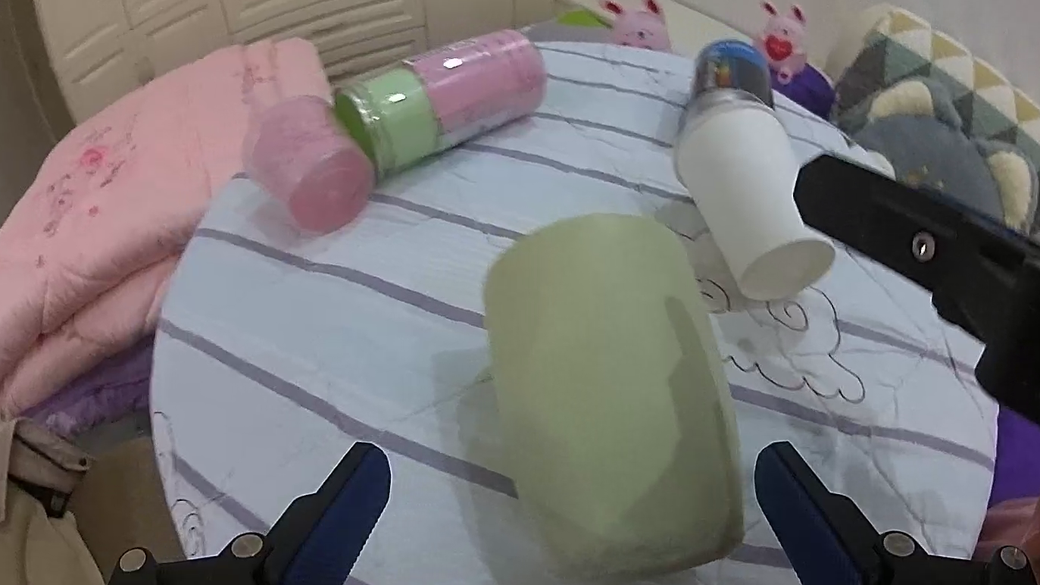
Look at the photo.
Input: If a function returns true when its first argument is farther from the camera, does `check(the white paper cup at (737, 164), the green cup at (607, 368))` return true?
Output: yes
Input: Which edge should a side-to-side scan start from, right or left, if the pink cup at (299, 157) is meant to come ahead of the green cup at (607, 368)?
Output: left
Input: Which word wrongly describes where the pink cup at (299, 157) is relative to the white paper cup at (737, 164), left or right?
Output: right
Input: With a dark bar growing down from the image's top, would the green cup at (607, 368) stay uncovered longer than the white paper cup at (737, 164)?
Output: yes
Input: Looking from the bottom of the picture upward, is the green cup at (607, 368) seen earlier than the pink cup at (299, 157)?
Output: yes
